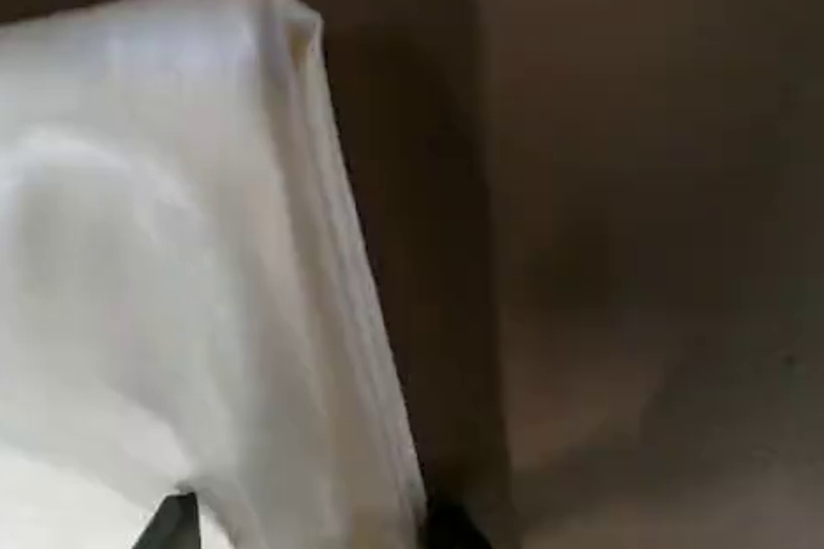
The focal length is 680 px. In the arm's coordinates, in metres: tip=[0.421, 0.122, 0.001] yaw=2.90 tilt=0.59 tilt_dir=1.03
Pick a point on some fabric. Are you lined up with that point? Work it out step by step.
Fabric: pixel (83, 292)
Going straight down, the gripper lands at: (320, 517)
Gap right in the picture ~ -0.033 m
Gap up in the picture ~ 0.070 m
Picture right, in the arm's axes = (cos(yaw), sin(yaw)) = (cos(2.90), sin(2.90)) = (-0.971, 0.239)
Picture up, in the arm's axes = (-sin(yaw), cos(yaw)) = (-0.239, -0.971)
Move = gap right * picture right + gap up * picture up = -0.033 * (-0.971, 0.239) + 0.070 * (-0.239, -0.971) = (0.015, -0.076) m
Target = tip + move = (0.421, 0.122) + (0.015, -0.076) = (0.436, 0.046) m
Length of the move = sqrt(0.015**2 + (-0.076)**2) = 0.077 m
Lined up (within 0.02 m)? 0.077 >= 0.02, so no
